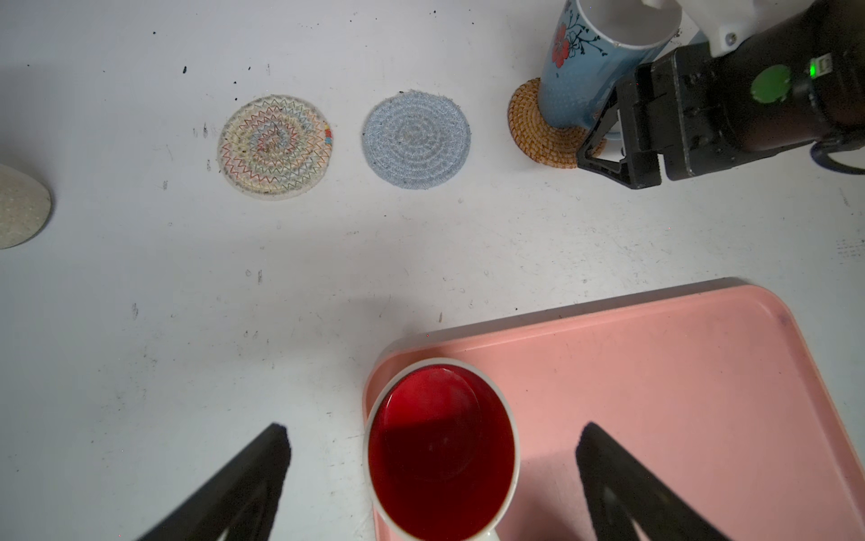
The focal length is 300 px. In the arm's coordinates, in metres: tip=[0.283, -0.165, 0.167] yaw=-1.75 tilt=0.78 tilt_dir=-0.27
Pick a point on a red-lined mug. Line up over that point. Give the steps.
Red-lined mug: pixel (439, 440)
Going straight down, the gripper lands at: (413, 396)
Offset right in the image ≈ 0.020 m
Offset up in the image ≈ -0.030 m
Image right, in the arm's axes = (cos(yaw), sin(yaw)) = (cos(-1.75), sin(-1.75)) = (-0.178, -0.984)
Image up, in the arm's axes = (-sin(yaw), cos(yaw)) = (0.984, -0.178)
Move = offset right * image right + offset up * image up = 0.020 * (-0.178, -0.984) + (-0.030) * (0.984, -0.178) = (-0.033, -0.014) m
New position = tip + move = (0.283, -0.165) + (-0.033, -0.014) = (0.250, -0.179) m
Length of the move = sqrt((-0.033)^2 + (-0.014)^2) = 0.036 m
Lined up before moving (within 0.02 m)? 0.036 >= 0.02, so no
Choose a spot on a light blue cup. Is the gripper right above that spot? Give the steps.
Light blue cup: pixel (611, 34)
Going straight down, the gripper lands at: (413, 396)
Offset right in the image ≈ 0.134 m
Offset up in the image ≈ 0.229 m
Image right, in the arm's axes = (cos(yaw), sin(yaw)) = (cos(-1.75), sin(-1.75)) = (-0.178, -0.984)
Image up, in the arm's axes = (-sin(yaw), cos(yaw)) = (0.984, -0.178)
Move = offset right * image right + offset up * image up = 0.134 * (-0.178, -0.984) + 0.229 * (0.984, -0.178) = (0.201, -0.173) m
New position = tip + move = (0.283, -0.165) + (0.201, -0.173) = (0.484, -0.338) m
Length of the move = sqrt(0.201^2 + (-0.173)^2) = 0.265 m
Lined up (within 0.02 m)? 0.265 >= 0.02, so no
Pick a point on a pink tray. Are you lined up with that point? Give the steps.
Pink tray: pixel (692, 374)
Going straight down, the gripper lands at: (413, 396)
Offset right in the image ≈ 0.240 m
Offset up in the image ≈ 0.012 m
Image right, in the arm's axes = (cos(yaw), sin(yaw)) = (cos(-1.75), sin(-1.75)) = (-0.178, -0.984)
Image up, in the arm's axes = (-sin(yaw), cos(yaw)) = (0.984, -0.178)
Move = offset right * image right + offset up * image up = 0.240 * (-0.178, -0.984) + 0.012 * (0.984, -0.178) = (-0.031, -0.238) m
New position = tip + move = (0.283, -0.165) + (-0.031, -0.238) = (0.252, -0.403) m
Length of the move = sqrt((-0.031)^2 + (-0.238)^2) = 0.240 m
Lined up (within 0.02 m)? 0.240 >= 0.02, so no
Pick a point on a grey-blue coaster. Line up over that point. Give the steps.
Grey-blue coaster: pixel (416, 138)
Going straight down, the gripper lands at: (413, 396)
Offset right in the image ≈ 0.000 m
Offset up in the image ≈ 0.223 m
Image right, in the arm's axes = (cos(yaw), sin(yaw)) = (cos(-1.75), sin(-1.75)) = (-0.178, -0.984)
Image up, in the arm's axes = (-sin(yaw), cos(yaw)) = (0.984, -0.178)
Move = offset right * image right + offset up * image up = 0.000 * (-0.178, -0.984) + 0.223 * (0.984, -0.178) = (0.219, -0.040) m
New position = tip + move = (0.283, -0.165) + (0.219, -0.040) = (0.502, -0.205) m
Length of the move = sqrt(0.219^2 + (-0.040)^2) = 0.223 m
Lined up before moving (within 0.02 m)? 0.223 >= 0.02, so no
